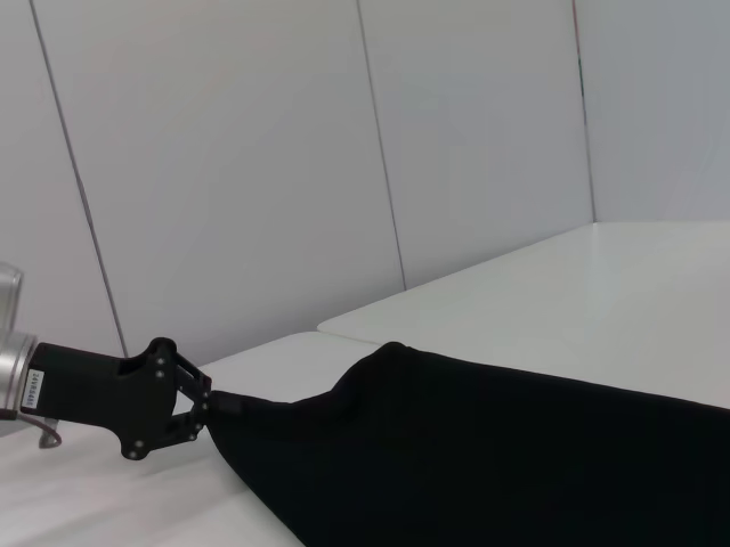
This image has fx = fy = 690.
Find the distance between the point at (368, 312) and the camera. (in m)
Approx. 0.888 m.

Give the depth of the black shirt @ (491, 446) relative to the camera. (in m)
Approx. 0.472 m.

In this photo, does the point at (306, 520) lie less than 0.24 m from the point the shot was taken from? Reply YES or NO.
NO.

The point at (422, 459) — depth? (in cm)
Approx. 47.0 cm.

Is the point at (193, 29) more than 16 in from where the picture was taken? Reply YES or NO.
YES.

